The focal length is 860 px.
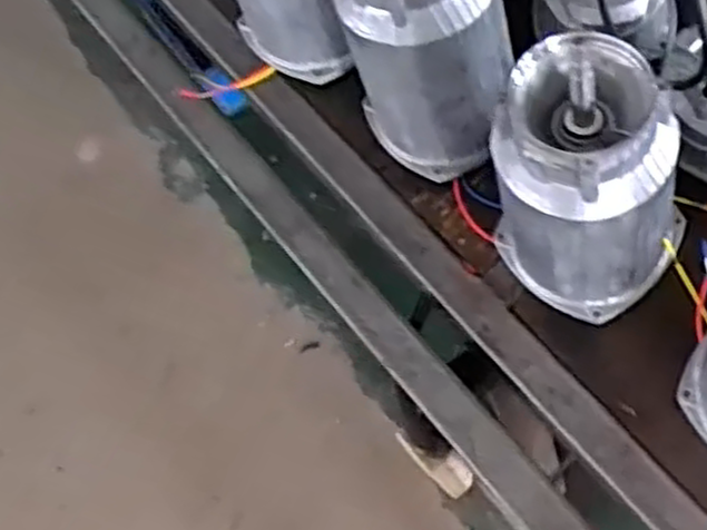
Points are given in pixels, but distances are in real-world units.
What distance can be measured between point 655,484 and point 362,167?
0.367 meters

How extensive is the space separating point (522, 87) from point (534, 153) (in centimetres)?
4.8

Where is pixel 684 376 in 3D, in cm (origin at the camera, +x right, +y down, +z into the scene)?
(24.1, 8.4, 60.2)

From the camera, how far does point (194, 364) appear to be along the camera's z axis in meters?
1.803

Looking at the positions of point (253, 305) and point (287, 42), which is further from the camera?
point (253, 305)

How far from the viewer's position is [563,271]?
1.956 feet

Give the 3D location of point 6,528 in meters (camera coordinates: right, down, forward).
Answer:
(-0.598, 0.464, 1.762)

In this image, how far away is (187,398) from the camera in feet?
5.915

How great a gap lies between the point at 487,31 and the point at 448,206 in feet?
0.548

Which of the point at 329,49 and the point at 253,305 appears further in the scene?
the point at 253,305

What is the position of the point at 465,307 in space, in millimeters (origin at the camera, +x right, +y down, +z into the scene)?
(90, 34, 686)

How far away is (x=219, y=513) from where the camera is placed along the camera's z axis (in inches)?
60.56

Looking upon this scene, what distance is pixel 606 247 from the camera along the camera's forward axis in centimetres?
55.3

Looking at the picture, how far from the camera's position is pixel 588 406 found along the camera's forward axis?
0.631m

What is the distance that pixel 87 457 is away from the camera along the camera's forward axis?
182.0cm

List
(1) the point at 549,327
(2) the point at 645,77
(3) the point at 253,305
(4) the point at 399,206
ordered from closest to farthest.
(2) the point at 645,77 < (1) the point at 549,327 < (4) the point at 399,206 < (3) the point at 253,305

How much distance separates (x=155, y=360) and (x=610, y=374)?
4.267 feet

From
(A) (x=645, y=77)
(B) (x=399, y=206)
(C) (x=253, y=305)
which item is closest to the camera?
(A) (x=645, y=77)

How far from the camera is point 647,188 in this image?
50.2 centimetres

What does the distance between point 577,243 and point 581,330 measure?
0.422 feet

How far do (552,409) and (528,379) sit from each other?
3.0 cm

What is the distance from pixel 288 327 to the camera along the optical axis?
1706mm
